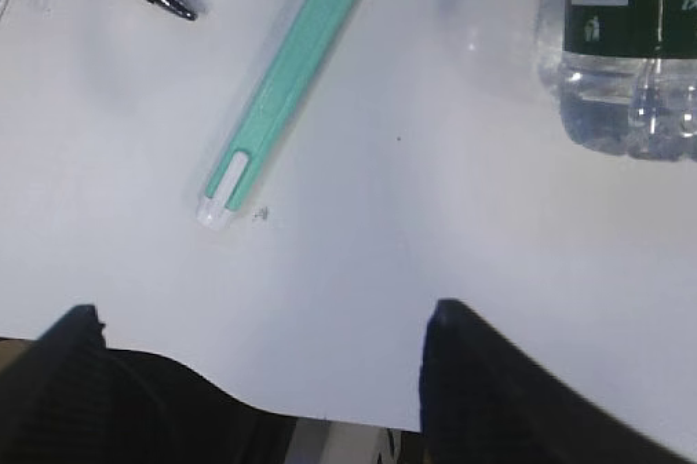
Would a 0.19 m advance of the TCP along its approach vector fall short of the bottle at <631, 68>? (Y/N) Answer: N
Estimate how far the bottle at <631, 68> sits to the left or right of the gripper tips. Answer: 10.1 cm to the right
